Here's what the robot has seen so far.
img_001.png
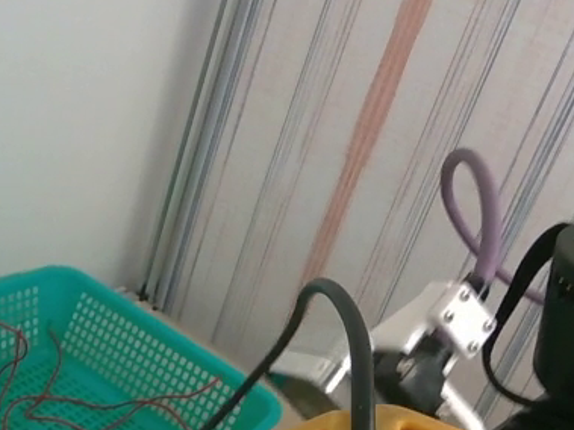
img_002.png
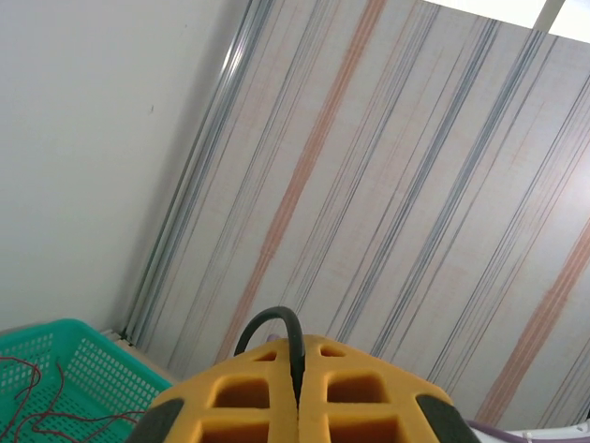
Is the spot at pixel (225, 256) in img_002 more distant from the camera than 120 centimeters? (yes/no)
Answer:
no
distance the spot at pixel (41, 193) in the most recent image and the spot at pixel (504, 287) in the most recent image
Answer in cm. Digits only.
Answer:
84.3
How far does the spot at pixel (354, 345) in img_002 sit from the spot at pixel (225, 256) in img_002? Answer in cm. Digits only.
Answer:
34.6
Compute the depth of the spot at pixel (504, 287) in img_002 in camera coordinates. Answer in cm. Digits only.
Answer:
66.7
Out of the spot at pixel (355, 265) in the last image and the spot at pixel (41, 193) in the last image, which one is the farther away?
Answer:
spot at pixel (355, 265) in the last image
